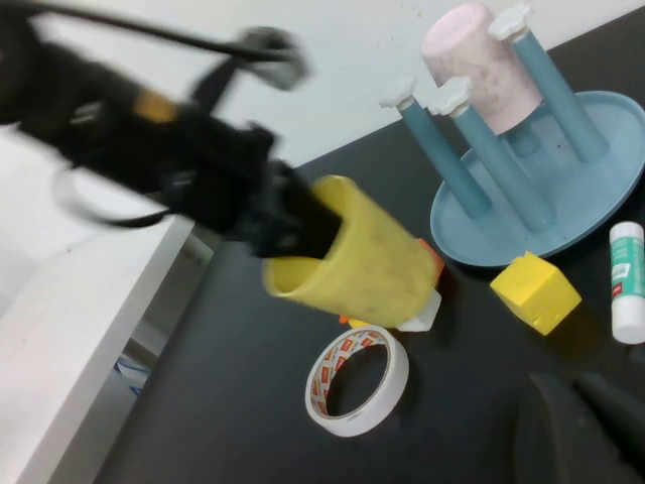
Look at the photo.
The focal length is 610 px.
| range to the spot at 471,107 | 36.3 centimetres |
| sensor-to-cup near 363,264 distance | 36.3 centimetres |
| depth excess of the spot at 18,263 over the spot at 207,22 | 55.4 centimetres |
